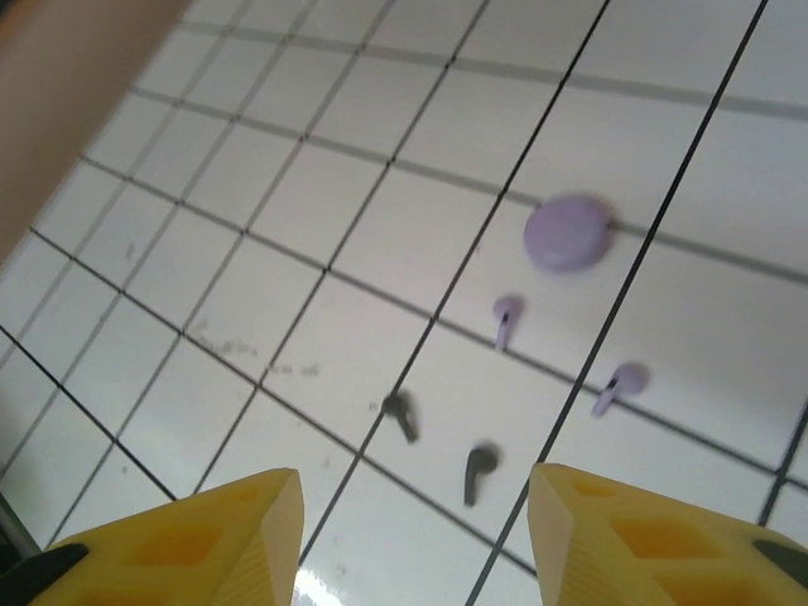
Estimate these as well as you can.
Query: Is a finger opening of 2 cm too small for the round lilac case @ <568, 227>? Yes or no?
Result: Yes
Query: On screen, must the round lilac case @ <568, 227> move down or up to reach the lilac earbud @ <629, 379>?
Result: Down
